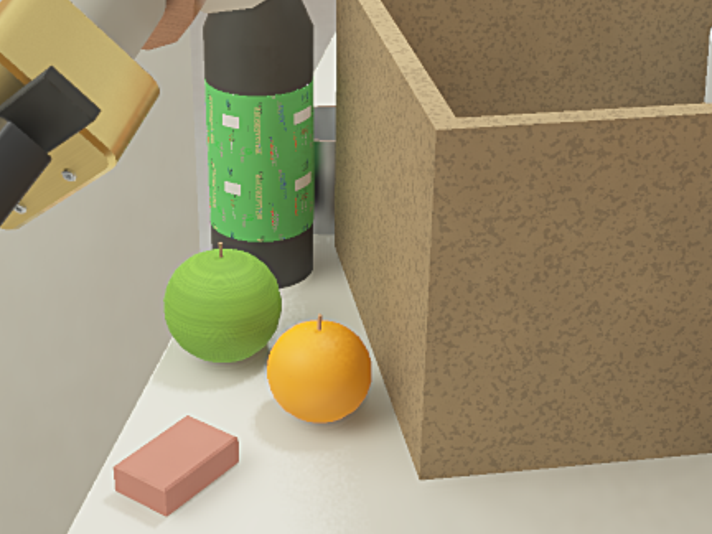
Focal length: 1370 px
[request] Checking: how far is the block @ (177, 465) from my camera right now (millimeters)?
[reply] 774 mm.
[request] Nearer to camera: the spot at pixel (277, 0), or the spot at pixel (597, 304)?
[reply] The spot at pixel (597, 304).
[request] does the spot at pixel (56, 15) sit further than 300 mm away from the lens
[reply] Yes.
